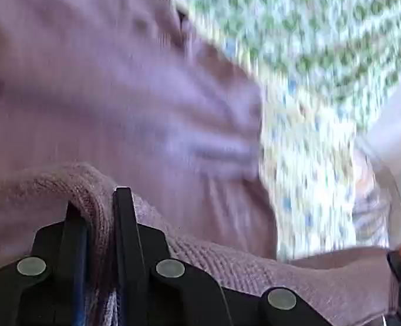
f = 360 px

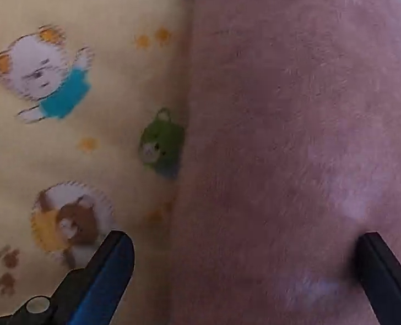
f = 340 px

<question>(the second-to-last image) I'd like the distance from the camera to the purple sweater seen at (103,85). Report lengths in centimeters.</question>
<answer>~39 centimeters</answer>
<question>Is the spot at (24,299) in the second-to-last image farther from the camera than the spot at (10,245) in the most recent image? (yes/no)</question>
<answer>no</answer>
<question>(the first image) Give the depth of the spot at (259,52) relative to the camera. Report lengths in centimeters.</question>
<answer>~74 centimeters</answer>
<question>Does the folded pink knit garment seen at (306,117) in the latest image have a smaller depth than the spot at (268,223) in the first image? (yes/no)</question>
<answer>yes</answer>
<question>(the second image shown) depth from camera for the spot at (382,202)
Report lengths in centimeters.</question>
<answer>~11 centimeters</answer>
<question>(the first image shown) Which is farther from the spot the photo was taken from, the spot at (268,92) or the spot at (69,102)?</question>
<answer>the spot at (268,92)</answer>
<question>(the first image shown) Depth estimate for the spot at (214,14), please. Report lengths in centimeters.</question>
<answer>~65 centimeters</answer>
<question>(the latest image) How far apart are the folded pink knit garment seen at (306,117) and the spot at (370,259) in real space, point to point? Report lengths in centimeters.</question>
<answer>~5 centimeters</answer>
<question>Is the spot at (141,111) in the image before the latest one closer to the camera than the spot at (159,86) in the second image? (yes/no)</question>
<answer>no</answer>
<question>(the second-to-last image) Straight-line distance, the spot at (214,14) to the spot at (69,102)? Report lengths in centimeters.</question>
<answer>~41 centimeters</answer>
